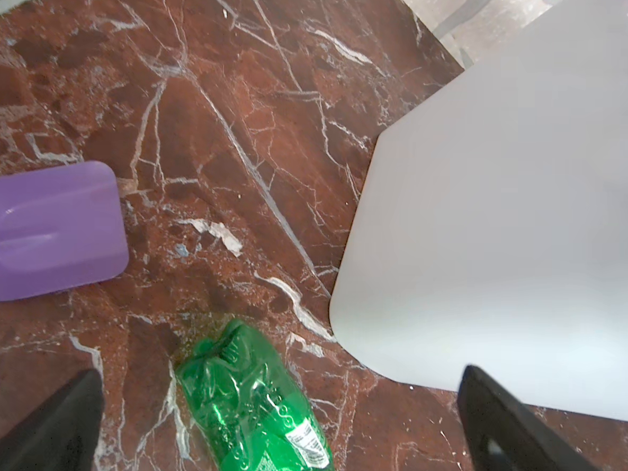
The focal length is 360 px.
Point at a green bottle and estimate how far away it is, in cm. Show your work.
Position in the image: (257, 413)
Edge pixels: (208, 444), (309, 401)
Span in pixels = √((309 − 208)² + (444 − 401)²) = 110 px
Real span ≈ 6.5 cm
Depth = focal length × real span / span in pixels = 360 × 6.5 / 110 = 21.3 cm
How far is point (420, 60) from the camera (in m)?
0.52
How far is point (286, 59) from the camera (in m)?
0.38
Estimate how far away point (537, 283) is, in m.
0.17
